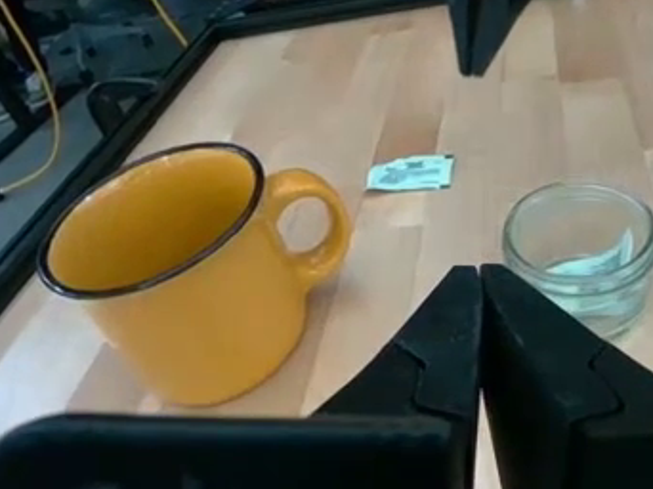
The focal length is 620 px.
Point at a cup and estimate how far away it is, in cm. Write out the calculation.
Location: (581, 235)
Endpoints: (524, 196), (647, 289)
Size in pixels = √((647 - 524)² + (289 - 196)²) = 154 px
Physical size ≈ 7.4 cm
Depth = focal length × physical size / size in pixels = 620 × 7.4 / 154 = 29.8 cm
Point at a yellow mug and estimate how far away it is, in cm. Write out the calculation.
Location: (178, 321)
Endpoints: (115, 345), (290, 170)
Size in pixels = √((290 - 115)² + (345 - 170)²) = 247 px
Physical size ≈ 11.9 cm
Depth = focal length × physical size / size in pixels = 620 × 11.9 / 247 = 29.9 cm
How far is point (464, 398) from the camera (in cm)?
6.2
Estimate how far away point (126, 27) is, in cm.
334.2
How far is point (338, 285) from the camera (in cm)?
37.7
